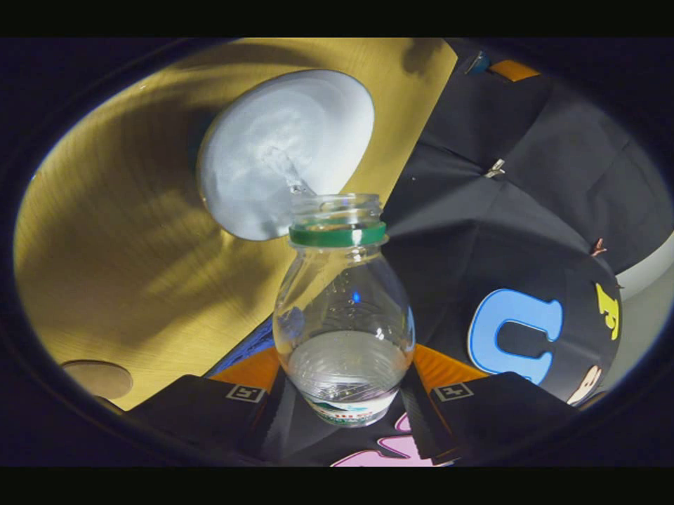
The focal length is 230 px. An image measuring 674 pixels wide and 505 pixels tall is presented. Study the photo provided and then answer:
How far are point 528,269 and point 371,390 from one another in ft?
2.554

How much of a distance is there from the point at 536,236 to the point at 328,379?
0.869 m

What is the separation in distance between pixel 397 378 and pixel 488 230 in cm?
78.5

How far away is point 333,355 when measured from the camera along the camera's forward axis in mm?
86

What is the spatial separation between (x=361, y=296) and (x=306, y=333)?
0.029 meters

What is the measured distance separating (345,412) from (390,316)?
0.065 metres

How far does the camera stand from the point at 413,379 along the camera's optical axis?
91 millimetres

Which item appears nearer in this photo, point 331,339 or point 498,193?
point 331,339

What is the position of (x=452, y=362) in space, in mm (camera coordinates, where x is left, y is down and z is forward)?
(-61, 64, 97)

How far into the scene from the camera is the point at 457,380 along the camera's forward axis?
0.263 ft

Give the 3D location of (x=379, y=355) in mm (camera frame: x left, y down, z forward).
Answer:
(-18, 49, 86)

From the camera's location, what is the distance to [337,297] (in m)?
0.086

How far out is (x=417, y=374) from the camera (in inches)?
3.61

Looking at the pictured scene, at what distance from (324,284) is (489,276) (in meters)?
0.729

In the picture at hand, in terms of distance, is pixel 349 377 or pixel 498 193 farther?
pixel 498 193

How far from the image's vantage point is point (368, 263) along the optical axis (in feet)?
0.292

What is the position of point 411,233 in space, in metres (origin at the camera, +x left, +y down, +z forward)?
(-0.230, -0.069, 0.687)

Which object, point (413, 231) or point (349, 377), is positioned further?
point (413, 231)

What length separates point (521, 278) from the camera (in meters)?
0.568

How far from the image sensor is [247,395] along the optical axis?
0.069 meters

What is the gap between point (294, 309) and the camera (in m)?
0.091
